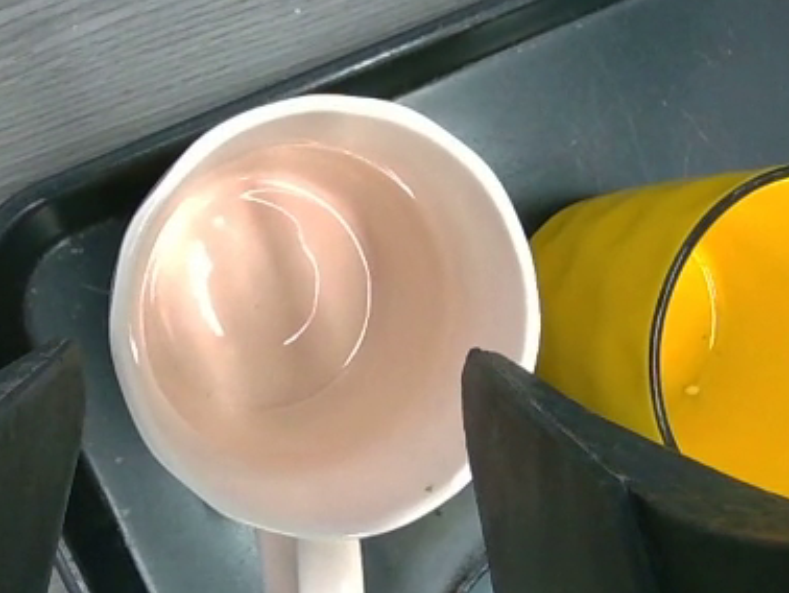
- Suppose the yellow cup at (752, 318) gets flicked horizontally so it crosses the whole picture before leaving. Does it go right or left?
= left
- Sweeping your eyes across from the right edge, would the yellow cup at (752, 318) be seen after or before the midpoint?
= before
